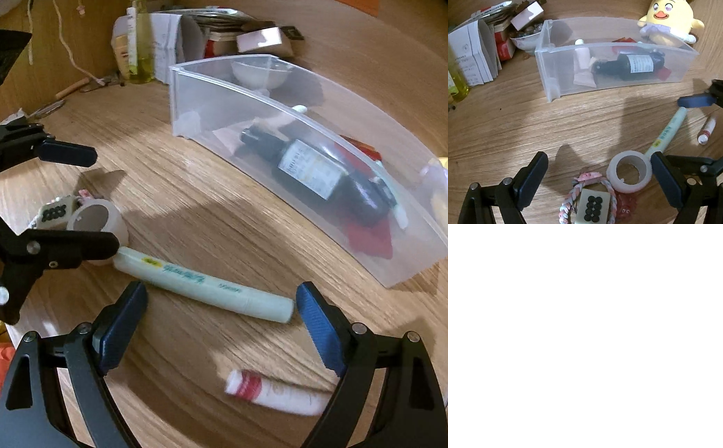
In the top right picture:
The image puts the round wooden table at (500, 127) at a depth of sixteen centimetres.
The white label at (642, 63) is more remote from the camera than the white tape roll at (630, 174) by five centimetres.
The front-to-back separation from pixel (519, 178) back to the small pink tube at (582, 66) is eight centimetres.
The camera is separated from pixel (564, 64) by fifteen centimetres.
